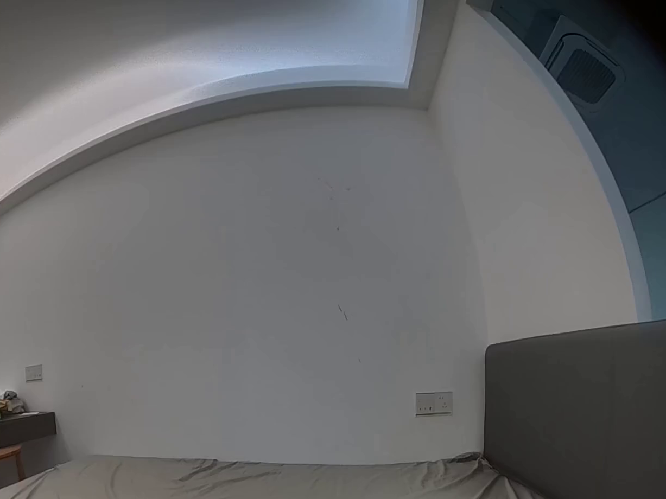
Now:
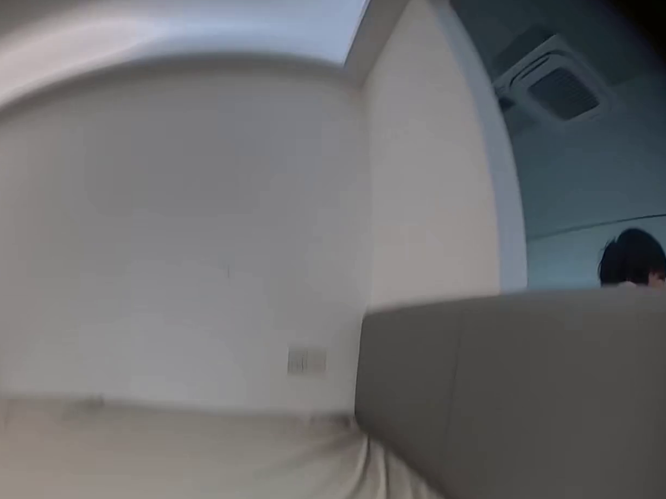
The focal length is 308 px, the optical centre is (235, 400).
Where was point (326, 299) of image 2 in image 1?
[447, 334]
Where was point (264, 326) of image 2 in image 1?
[389, 370]
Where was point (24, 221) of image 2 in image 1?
[107, 272]
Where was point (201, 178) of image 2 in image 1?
[298, 214]
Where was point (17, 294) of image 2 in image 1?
[108, 350]
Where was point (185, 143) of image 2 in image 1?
[272, 178]
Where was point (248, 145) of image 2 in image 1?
[338, 175]
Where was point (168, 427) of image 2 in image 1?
[304, 491]
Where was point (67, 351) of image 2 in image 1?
[171, 410]
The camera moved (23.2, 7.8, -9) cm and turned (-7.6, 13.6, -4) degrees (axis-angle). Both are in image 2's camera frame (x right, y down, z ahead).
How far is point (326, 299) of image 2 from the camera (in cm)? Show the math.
Match in image 1: (447, 334)
Lens distortion: too large to triangulate
Depth by eye ≈ 134.4 cm
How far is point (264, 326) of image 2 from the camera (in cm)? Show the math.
Match in image 1: (389, 370)
Lens distortion: too large to triangulate
Depth by eye ≈ 138.2 cm
